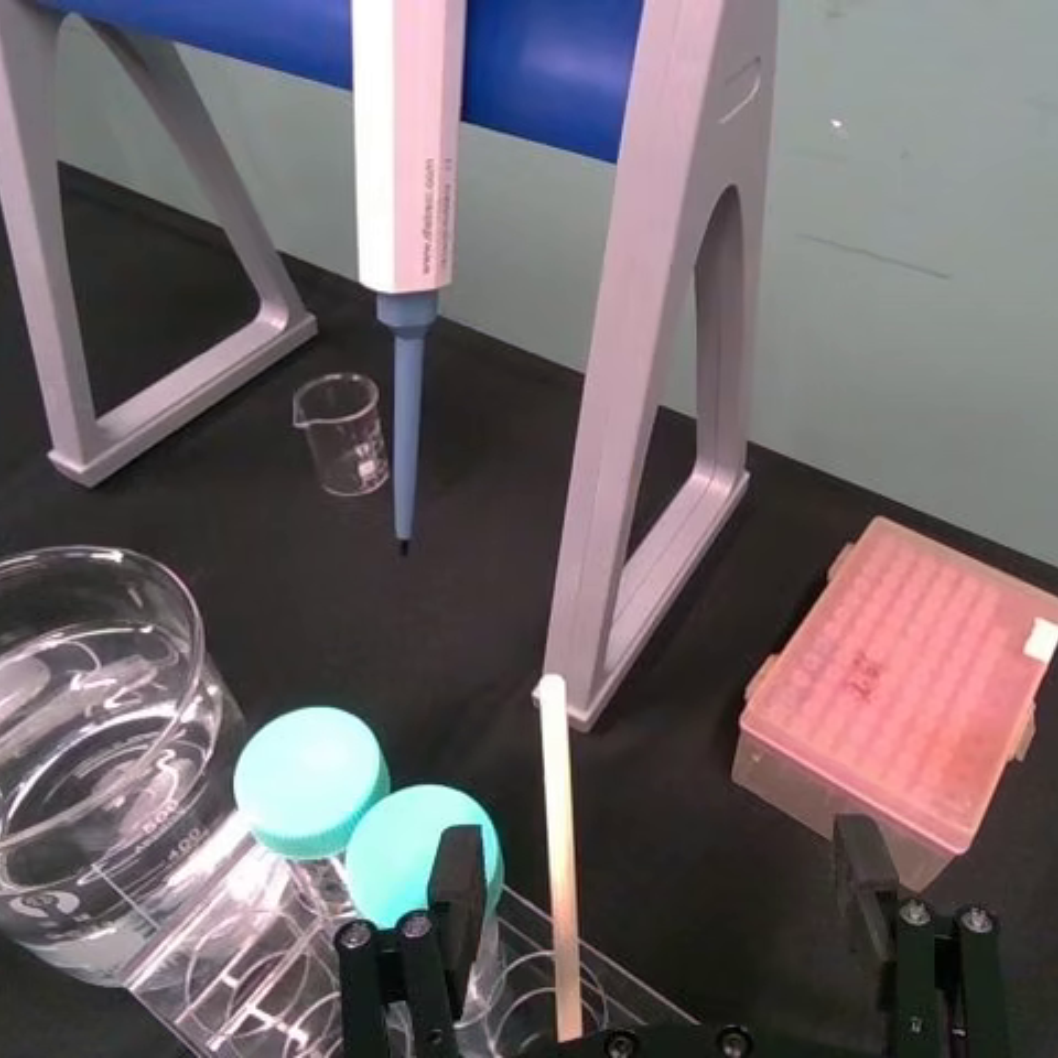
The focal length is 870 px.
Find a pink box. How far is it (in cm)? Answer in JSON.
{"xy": [891, 715], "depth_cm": 30.2}
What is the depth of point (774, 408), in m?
0.806
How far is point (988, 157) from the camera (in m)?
0.572
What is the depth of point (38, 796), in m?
0.260
